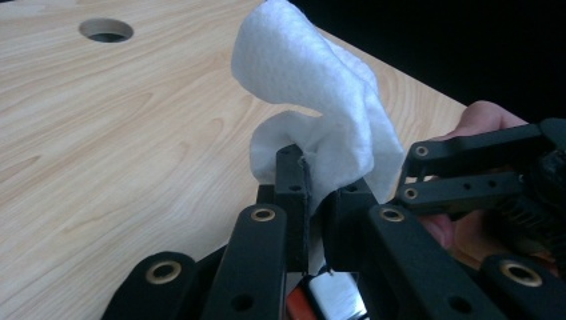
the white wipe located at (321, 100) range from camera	9 cm
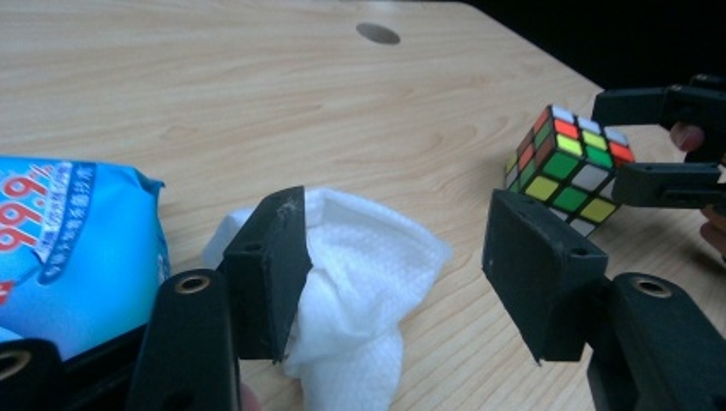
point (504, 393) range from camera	16 cm
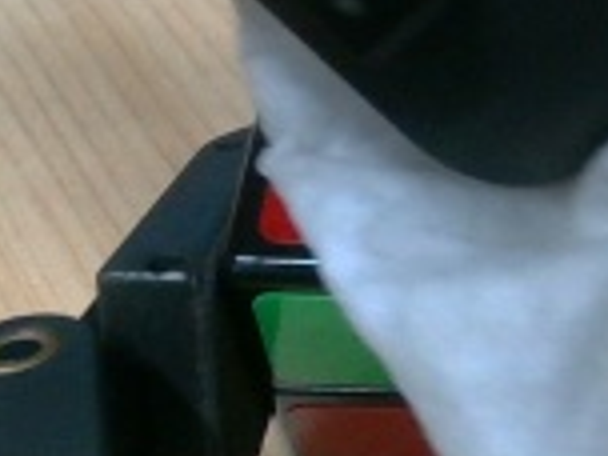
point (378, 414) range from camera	10 cm
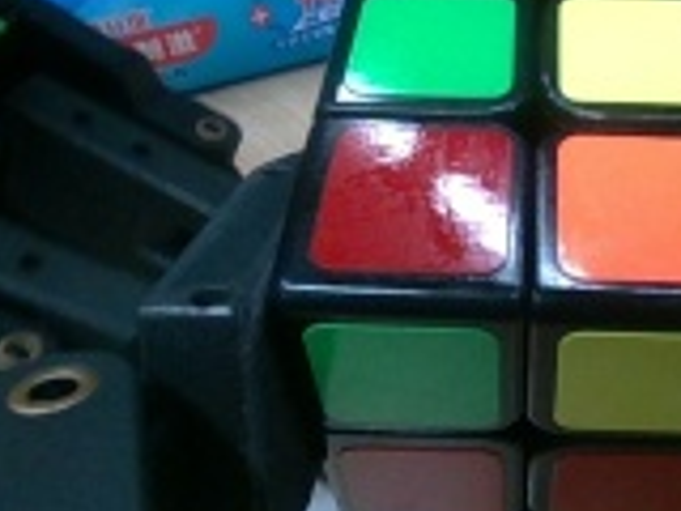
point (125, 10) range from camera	28 cm
